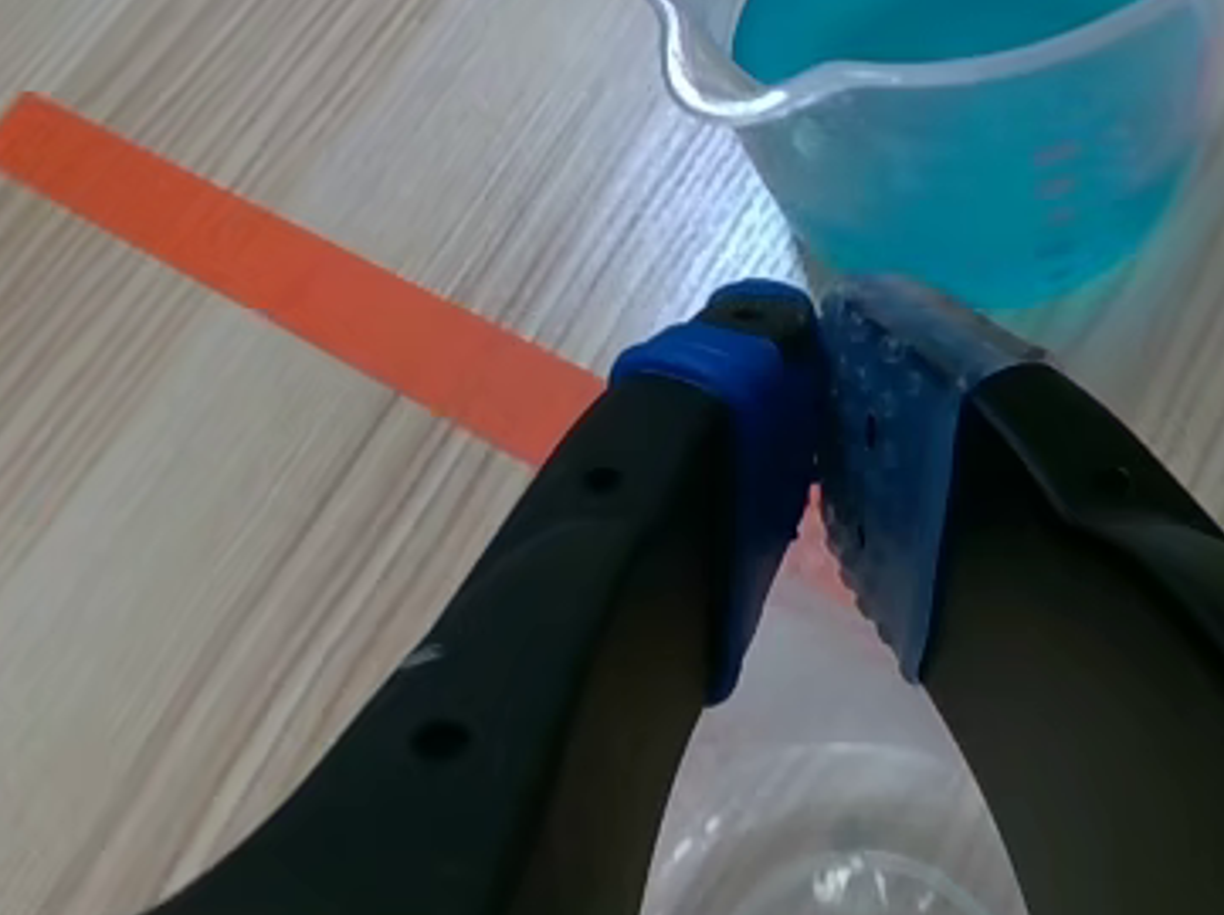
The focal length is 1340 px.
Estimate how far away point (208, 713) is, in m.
0.232
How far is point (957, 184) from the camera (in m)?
0.186
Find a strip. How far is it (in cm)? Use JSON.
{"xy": [456, 364], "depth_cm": 25.4}
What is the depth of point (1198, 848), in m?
0.074
